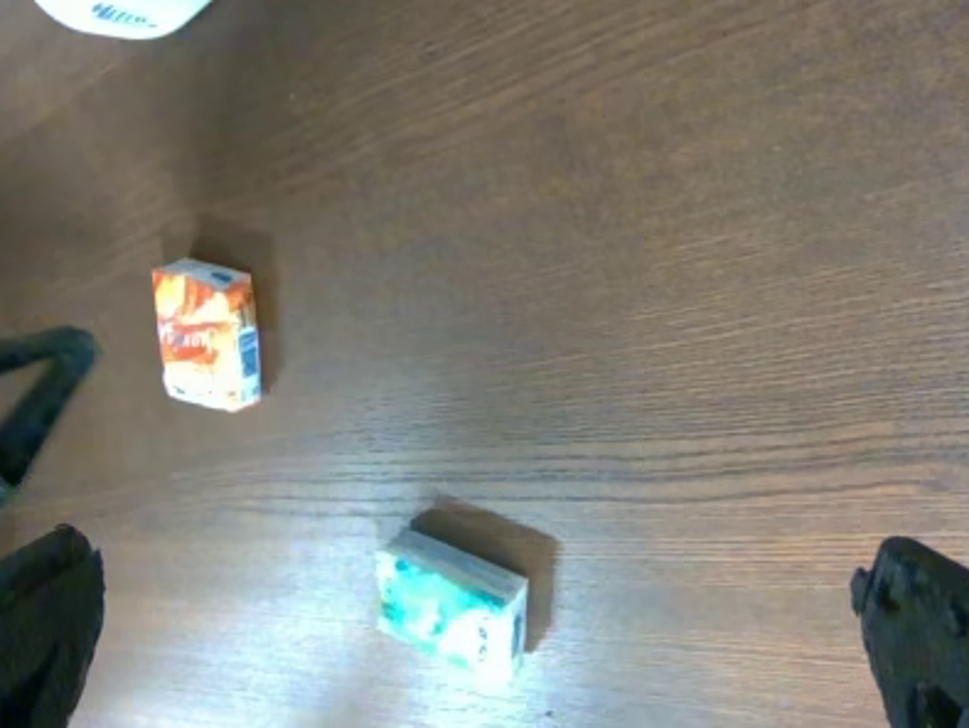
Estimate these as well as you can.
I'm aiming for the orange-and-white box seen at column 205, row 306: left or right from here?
Left.
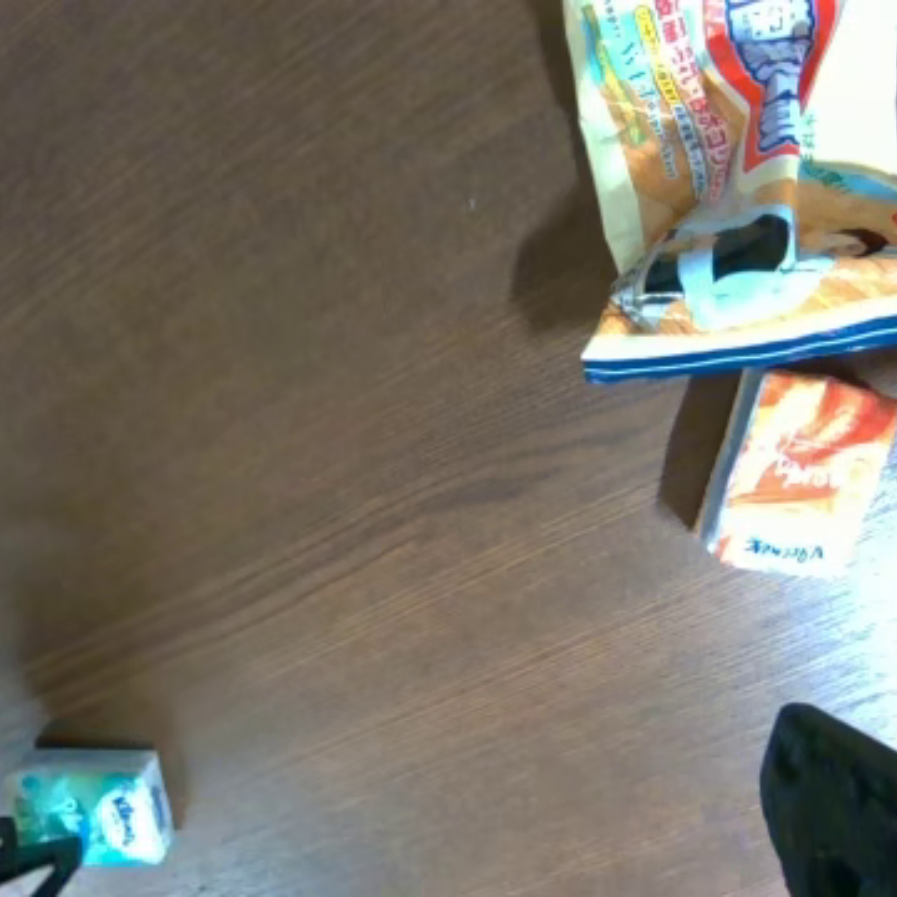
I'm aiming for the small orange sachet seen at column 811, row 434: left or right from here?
Right.
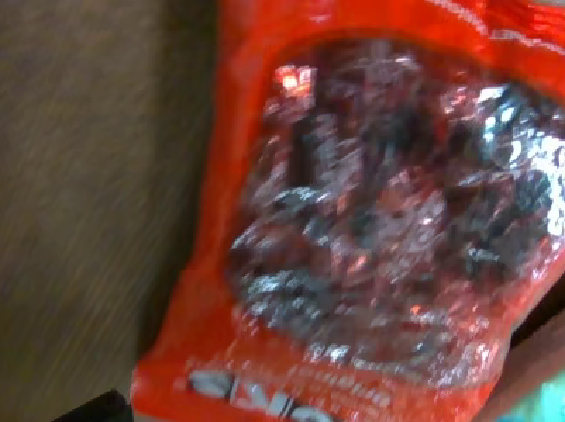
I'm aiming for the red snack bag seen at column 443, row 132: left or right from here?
Right.
